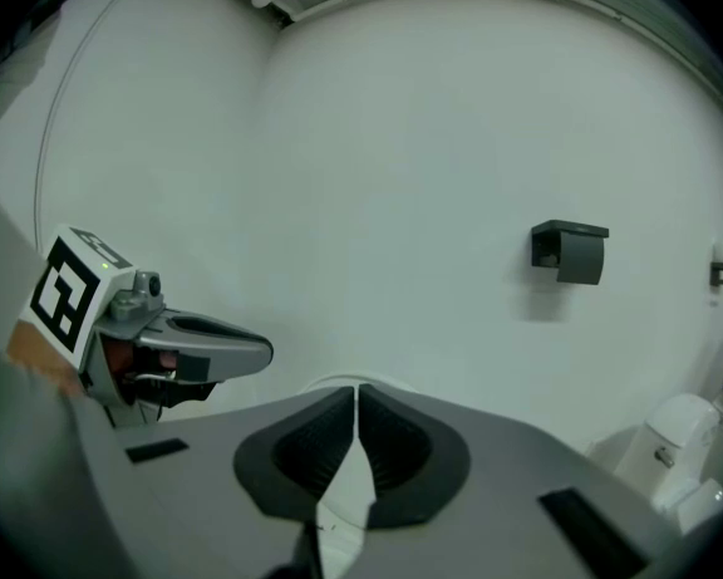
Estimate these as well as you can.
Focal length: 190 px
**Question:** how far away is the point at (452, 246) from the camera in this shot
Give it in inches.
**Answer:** 17.9 inches.

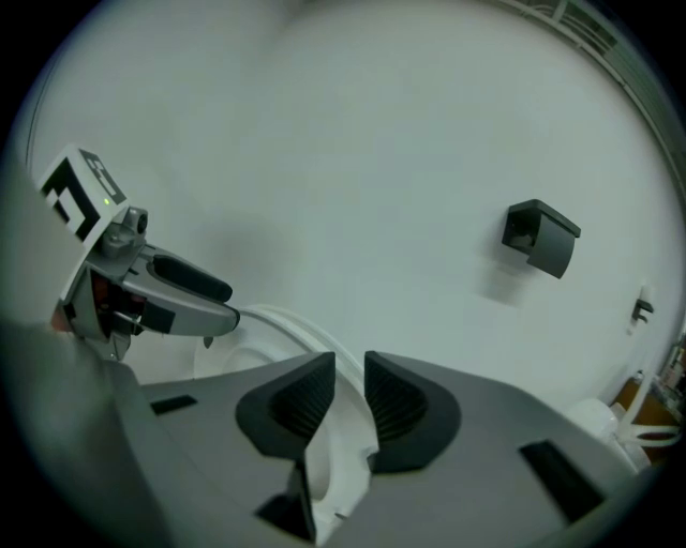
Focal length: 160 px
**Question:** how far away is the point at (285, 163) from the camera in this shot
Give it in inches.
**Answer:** 16.1 inches.

